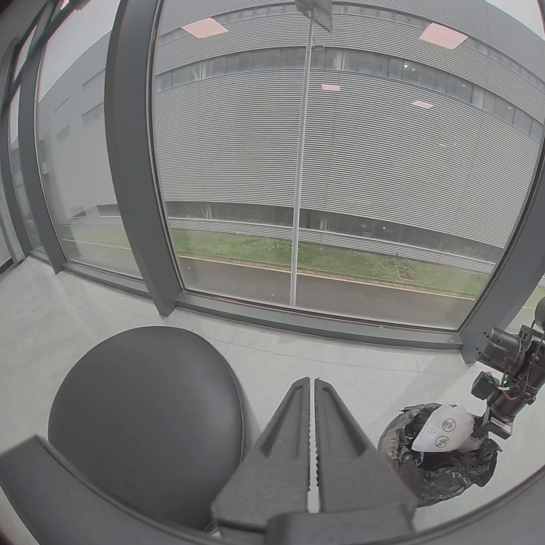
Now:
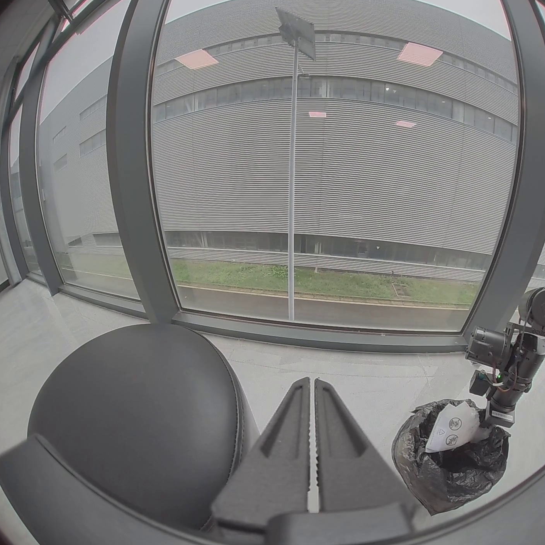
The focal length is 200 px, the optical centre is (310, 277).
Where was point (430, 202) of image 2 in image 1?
[442, 188]
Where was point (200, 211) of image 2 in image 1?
[204, 183]
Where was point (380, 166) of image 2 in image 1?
[393, 146]
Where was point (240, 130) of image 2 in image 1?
[246, 100]
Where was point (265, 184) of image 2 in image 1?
[271, 157]
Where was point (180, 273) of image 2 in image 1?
[183, 244]
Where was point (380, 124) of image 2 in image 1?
[397, 101]
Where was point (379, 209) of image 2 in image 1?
[389, 191]
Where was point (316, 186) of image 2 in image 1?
[325, 162]
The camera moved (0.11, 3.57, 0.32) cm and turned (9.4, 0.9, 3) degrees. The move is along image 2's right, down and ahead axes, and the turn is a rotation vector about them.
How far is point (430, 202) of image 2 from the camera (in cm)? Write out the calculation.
Match in image 1: (442, 188)
Lens distortion: too large to triangulate
Depth by eye ≈ 59.3 cm
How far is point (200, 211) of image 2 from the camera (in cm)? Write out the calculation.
Match in image 1: (204, 183)
Lens distortion: too large to triangulate
Depth by eye ≈ 67.4 cm
